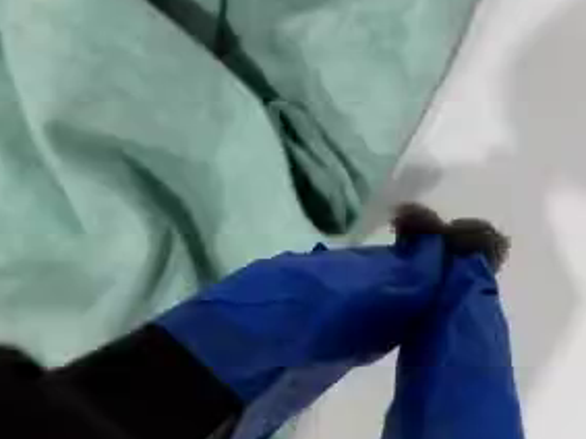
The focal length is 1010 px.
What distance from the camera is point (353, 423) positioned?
0.33 m

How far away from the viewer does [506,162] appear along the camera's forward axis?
32.1cm

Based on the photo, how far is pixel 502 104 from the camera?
12.61 inches

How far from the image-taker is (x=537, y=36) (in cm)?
32.4
